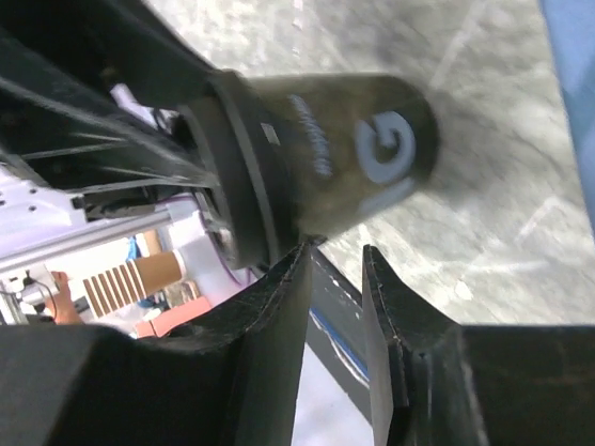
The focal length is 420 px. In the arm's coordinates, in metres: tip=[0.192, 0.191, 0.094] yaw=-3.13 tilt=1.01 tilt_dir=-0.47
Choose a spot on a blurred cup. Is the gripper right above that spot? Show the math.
Blurred cup: pixel (353, 153)
Spot straight below the gripper: (489, 195)
Error right in the image ≈ -0.023 m
Error up in the image ≈ 0.026 m
Image right, in the arm's axes = (cos(yaw), sin(yaw)) = (cos(-3.13), sin(-3.13)) = (-1.000, -0.012)
Image up, in the arm's axes = (-sin(yaw), cos(yaw)) = (0.012, -1.000)
Move = error right × image right + error up × image up = -0.023 × (-1.000, -0.012) + 0.026 × (0.012, -1.000) = (0.023, -0.026) m
Target = tip + move = (0.192, 0.191) + (0.023, -0.026) = (0.215, 0.165) m
Length of the move = √(0.023² + (-0.026)²) = 0.035 m
Lined up (within 0.02 m)? 0.035 ≥ 0.02, so no
